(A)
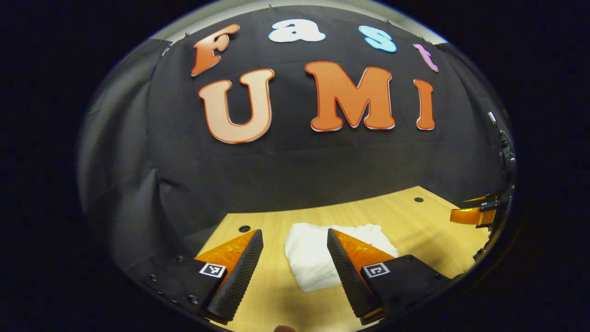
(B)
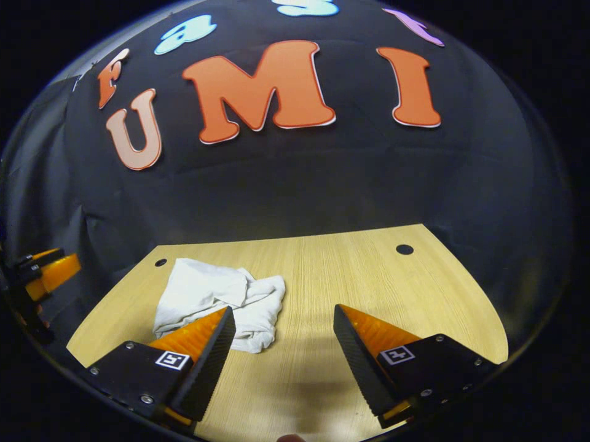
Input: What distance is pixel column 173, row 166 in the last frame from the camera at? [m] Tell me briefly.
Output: 0.479 m.
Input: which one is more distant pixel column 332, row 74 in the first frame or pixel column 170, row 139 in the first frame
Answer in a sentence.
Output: That's pixel column 170, row 139 in the first frame.
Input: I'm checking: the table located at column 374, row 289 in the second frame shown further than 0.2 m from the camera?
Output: yes
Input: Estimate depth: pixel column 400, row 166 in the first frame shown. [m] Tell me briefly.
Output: Somewhere near 0.594 m.
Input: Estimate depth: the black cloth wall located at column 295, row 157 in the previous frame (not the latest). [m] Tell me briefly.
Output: About 0.575 m from the camera.
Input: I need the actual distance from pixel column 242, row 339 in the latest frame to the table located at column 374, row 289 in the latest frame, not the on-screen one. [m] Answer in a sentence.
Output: That's roughly 0.292 m.
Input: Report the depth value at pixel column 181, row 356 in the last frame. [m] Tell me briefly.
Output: 0.060 m, roughly.
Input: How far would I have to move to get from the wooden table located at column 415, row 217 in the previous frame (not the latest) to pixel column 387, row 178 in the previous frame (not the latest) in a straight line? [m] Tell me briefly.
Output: 0.260 m or so.
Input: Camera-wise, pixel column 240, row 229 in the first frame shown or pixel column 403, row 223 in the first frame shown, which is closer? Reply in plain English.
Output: Looks like pixel column 403, row 223 in the first frame shown.
